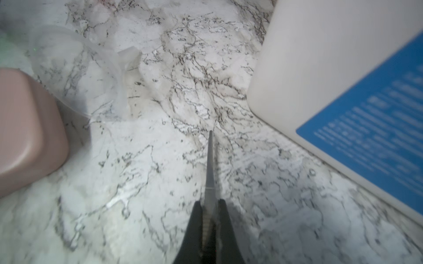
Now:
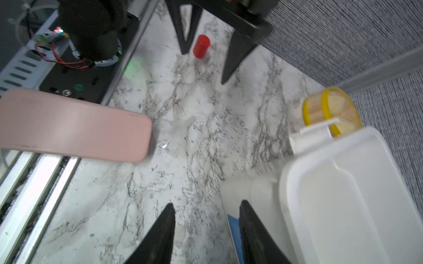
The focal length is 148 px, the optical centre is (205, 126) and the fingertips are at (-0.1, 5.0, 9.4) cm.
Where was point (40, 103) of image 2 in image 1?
out of view
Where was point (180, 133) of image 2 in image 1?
[124, 81]
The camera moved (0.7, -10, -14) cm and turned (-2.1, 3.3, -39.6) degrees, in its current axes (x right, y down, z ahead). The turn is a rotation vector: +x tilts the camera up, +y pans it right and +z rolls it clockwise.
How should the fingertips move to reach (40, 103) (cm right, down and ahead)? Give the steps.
Same point in image 1: out of view, so can't triangulate
Estimated depth ~ 17.8 cm
Right of the camera ~ -19.9 cm
Down from the camera ~ -2.6 cm
From the fingertips = (right, down, depth) - fingertips = (-19.9, -2.6, 17.8) - (-0.1, 5.0, 9.4) = (-19.8, -7.6, 8.4) cm
Between the fingers? no
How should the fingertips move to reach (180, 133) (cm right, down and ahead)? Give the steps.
Same point in image 1: (124, 81)
Lens distortion: small
Without the rotation = (124, 81) rotated by (2.1, -3.3, 39.6) degrees = (164, 28)
Shift in y = 28 - 133 = -105 px
Pixels from centre = 28 - 126 = -98 px
Depth = (focal length * move down - pixels from centre * move ahead) / shift = (148 * (-10) - (-98) * (-14)) / (-105) = (-1480 - 1372) / (-105) = -2852 / (-105) = 27.2 cm
Right of the camera ~ -4.6 cm
Down from the camera ~ 1.1 cm
From the fingertips = (right, down, depth) - fingertips = (-4.6, 1.1, 27.2) - (-0.1, 5.0, 9.4) = (-4.5, -3.9, 17.8) cm
Between the fingers? no
